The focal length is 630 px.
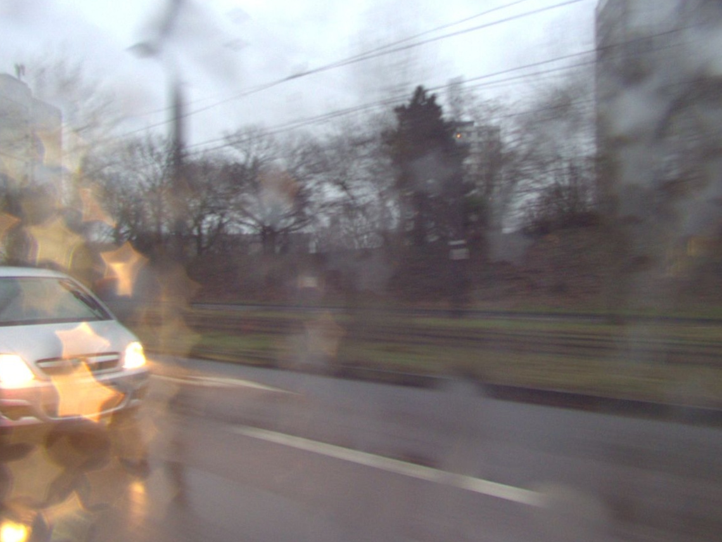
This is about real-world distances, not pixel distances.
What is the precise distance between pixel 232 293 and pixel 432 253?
15.6 meters

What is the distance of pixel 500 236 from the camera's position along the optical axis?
4231 centimetres

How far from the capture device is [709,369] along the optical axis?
9.15 metres

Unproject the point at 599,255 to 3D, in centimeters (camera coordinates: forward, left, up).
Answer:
(3567, -1332, 84)

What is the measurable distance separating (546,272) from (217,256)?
34.2 meters

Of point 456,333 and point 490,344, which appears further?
point 456,333

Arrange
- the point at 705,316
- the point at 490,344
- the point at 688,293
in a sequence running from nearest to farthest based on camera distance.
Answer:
the point at 490,344 < the point at 705,316 < the point at 688,293

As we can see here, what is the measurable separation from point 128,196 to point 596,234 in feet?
111

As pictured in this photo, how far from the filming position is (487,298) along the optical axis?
3453cm

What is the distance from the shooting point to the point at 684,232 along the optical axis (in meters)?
35.4

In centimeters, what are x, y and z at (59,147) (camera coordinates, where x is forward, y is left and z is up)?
(1621, 782, 311)

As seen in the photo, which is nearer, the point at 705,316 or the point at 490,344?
the point at 490,344

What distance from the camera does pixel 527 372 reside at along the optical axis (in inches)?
349

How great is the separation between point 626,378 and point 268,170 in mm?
35604

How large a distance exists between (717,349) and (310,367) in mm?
8224

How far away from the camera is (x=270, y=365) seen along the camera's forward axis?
33.8 ft

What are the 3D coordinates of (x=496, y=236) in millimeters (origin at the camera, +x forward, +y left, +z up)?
(42365, -9034, 2216)

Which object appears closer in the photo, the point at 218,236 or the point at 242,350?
the point at 242,350

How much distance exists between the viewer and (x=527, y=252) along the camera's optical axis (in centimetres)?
3876

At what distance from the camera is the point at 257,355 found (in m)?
10.7

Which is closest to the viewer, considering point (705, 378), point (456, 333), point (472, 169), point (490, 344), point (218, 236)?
point (705, 378)

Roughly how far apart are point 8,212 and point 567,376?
44.5m

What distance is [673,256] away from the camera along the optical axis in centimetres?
3320
